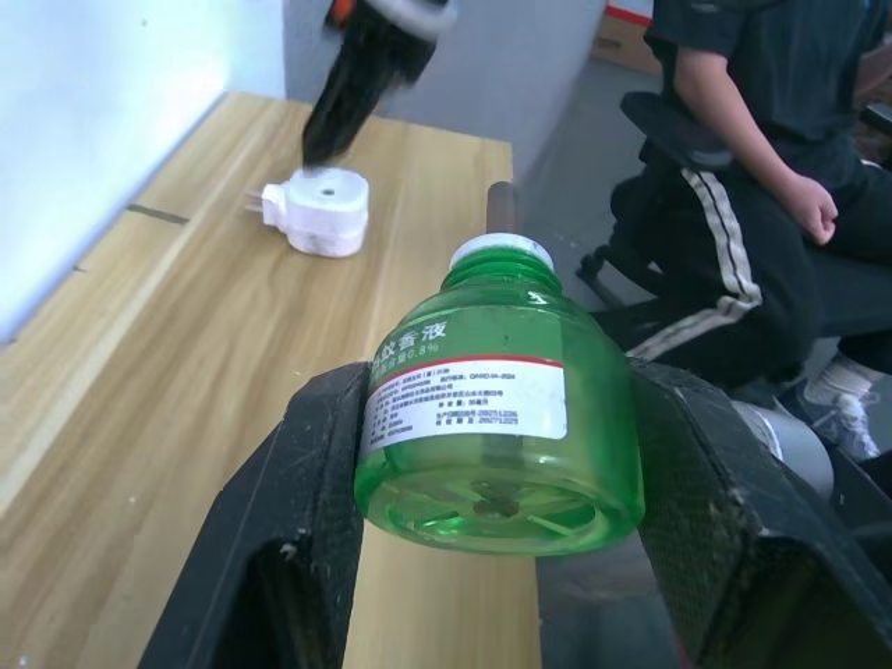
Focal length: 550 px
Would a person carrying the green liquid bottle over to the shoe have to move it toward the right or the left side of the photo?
Right
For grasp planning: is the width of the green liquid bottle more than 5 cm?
No
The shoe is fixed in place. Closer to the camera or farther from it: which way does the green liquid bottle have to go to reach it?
Farther
